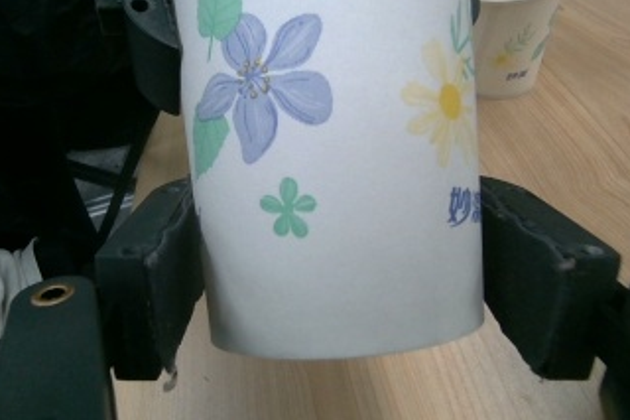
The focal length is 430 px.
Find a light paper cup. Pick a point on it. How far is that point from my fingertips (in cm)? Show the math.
Where the fingertips would meet: at (334, 208), depth ≈ 11.2 cm
Light paper cup: at (327, 87), depth ≈ 6.7 cm
Ahead = object depth - fingertip depth = 6.7 - 11.2 = -4.5 cm
Right of the fingertips ≈ -0.5 cm
Down from the fingertips ≈ -2.1 cm
Distance = sqrt(ahead^2 + right^2 + down^2) = sqrt((-4.5)^2 + (-0.5)^2 + (-2.1)^2) = 5.0 cm
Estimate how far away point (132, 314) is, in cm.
6.6
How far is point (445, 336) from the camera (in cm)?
7.2
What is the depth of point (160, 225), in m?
0.074
